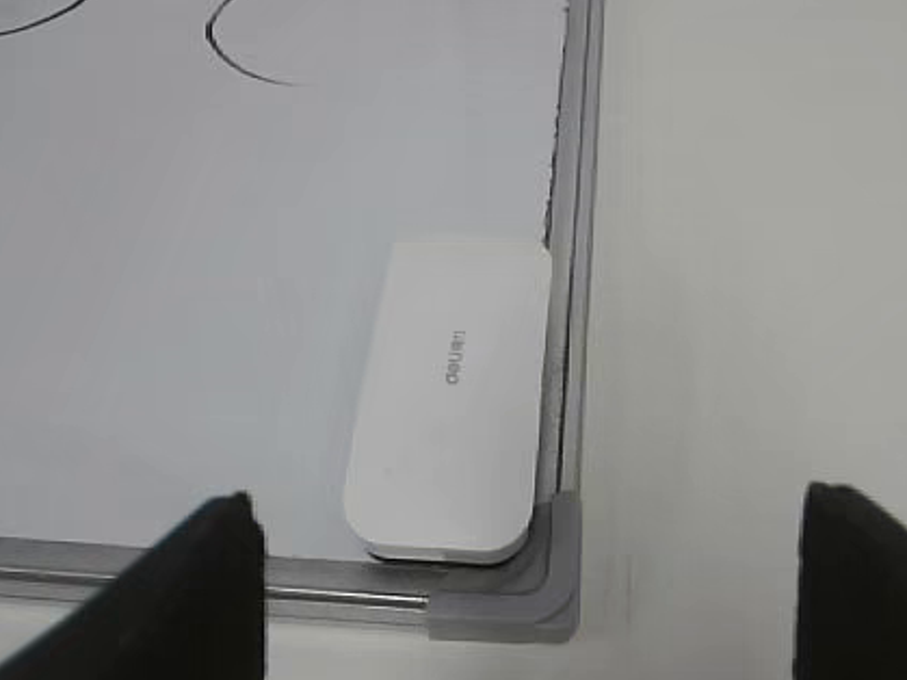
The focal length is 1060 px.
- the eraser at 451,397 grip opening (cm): 7
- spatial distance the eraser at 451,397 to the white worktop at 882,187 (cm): 22
